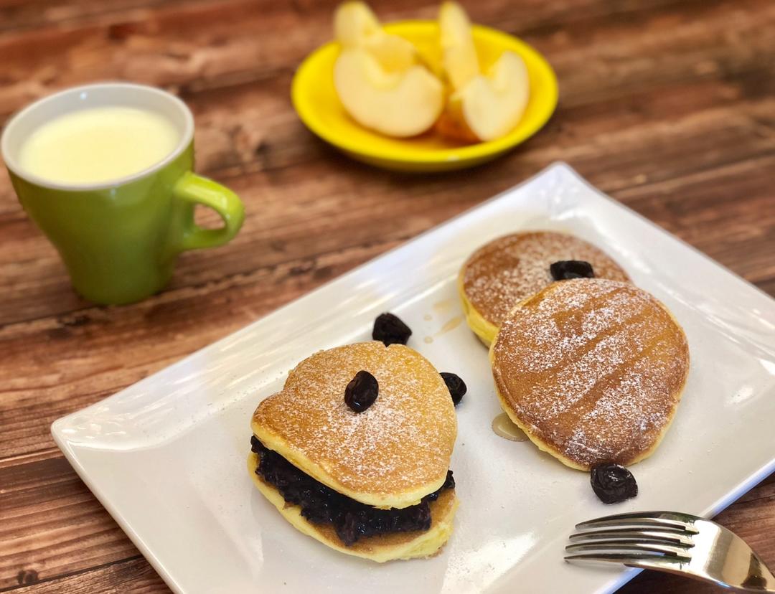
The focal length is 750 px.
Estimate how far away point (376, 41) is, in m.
0.486
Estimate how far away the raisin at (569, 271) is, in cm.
35.3
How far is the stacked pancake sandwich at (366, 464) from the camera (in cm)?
27.6
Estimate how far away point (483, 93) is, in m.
0.462
